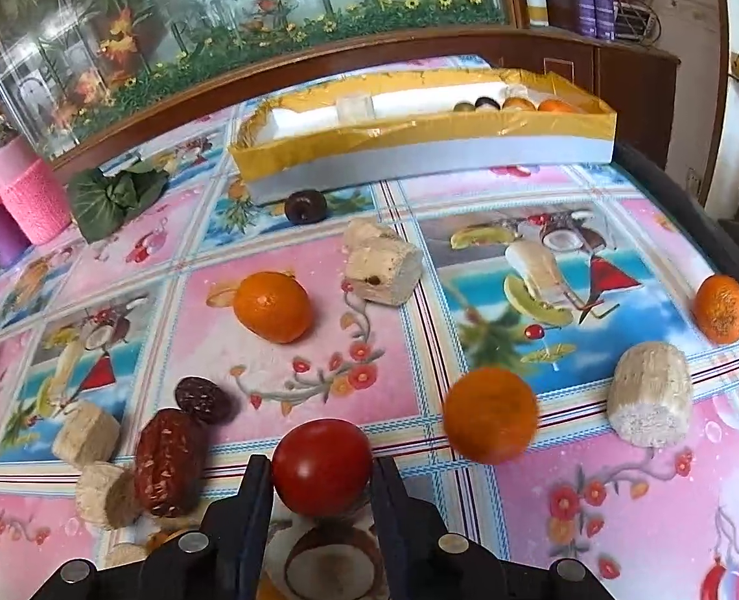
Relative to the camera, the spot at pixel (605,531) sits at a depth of 10.1 centimetres.
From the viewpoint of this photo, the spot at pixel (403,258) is 17.4 centimetres away.
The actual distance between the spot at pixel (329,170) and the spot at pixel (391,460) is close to 20.9 centimetres.
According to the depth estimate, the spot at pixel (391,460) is 11.0 centimetres from the camera.
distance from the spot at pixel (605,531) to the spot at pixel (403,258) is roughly 13.5 centimetres
